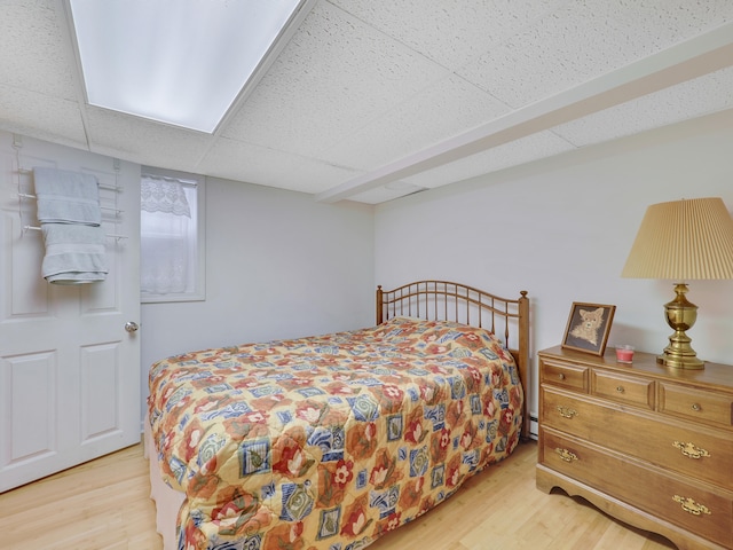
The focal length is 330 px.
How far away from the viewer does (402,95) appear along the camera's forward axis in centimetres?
156

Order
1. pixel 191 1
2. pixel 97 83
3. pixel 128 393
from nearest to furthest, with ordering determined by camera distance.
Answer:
pixel 191 1 < pixel 97 83 < pixel 128 393

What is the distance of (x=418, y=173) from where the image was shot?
2.58 meters

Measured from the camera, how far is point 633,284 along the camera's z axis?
203cm

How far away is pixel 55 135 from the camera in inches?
78.8

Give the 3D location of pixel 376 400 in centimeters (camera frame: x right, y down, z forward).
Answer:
(5, 59, 157)

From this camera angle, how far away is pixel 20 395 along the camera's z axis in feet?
6.41

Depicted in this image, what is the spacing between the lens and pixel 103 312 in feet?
7.45

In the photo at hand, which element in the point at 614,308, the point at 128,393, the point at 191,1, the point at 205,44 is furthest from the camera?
the point at 128,393

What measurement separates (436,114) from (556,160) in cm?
118

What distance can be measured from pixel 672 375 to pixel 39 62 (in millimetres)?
3005

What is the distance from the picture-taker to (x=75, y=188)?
6.77 feet

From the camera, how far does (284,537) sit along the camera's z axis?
4.01 feet

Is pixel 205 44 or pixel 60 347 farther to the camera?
pixel 60 347

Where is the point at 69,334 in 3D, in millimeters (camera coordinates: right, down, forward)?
(-1903, 378, 2129)

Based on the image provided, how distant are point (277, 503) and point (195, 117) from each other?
6.25 ft

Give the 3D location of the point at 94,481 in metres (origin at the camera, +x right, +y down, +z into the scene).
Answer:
(-1.65, 1.25, 2.01)

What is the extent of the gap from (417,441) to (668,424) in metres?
1.14

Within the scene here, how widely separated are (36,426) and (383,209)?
10.8 ft

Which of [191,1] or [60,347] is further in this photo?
[60,347]

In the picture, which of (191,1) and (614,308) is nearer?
(191,1)

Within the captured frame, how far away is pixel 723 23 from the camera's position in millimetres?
1131

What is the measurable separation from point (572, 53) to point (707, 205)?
38.8 inches
